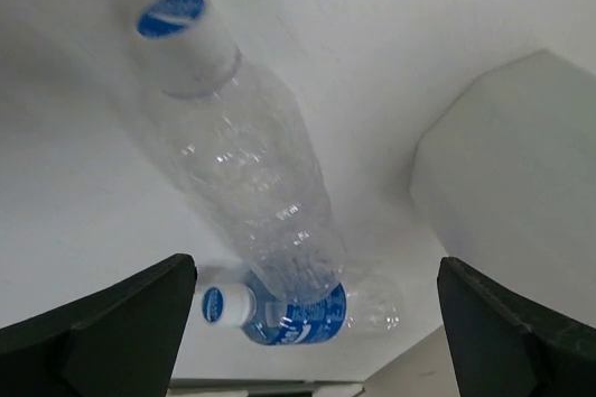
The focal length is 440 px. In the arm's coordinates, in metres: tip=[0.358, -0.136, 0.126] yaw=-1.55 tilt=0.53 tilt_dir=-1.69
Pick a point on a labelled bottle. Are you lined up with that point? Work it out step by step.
Labelled bottle: at (227, 120)
Spot straight below the gripper: (205, 91)
Error right in the picture ~ 0.008 m
Error up in the picture ~ -0.027 m
Picture right, in the arm's axes = (cos(yaw), sin(yaw)) = (cos(-1.55), sin(-1.55)) = (0.021, -1.000)
Picture up, in the arm's axes = (-sin(yaw), cos(yaw)) = (1.000, 0.021)
Move = error right * picture right + error up * picture up = 0.008 * (0.021, -1.000) + (-0.027) * (1.000, 0.021) = (-0.027, -0.009) m
Goal = tip + move = (0.358, -0.136) + (-0.027, -0.009) = (0.331, -0.145) m
Distance to move = sqrt((-0.027)**2 + (-0.009)**2) = 0.028 m
Lined up (within 0.02 m)? 0.028 >= 0.02, so no
